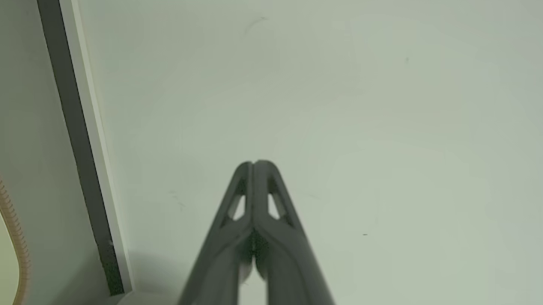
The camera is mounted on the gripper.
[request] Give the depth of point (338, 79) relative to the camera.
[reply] About 52.8 cm.
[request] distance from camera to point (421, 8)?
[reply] About 47.7 cm.
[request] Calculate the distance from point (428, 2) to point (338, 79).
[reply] About 14.6 cm.
